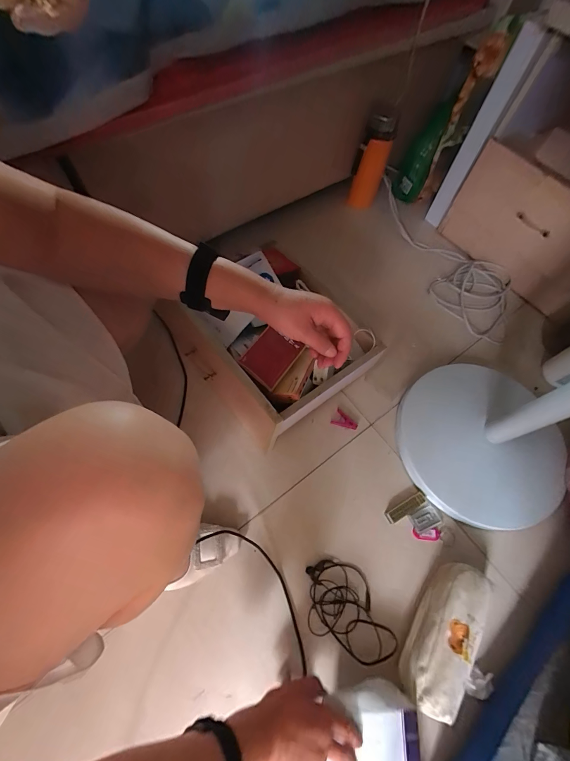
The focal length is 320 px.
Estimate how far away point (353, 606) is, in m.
0.509
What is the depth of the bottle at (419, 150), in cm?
83.5
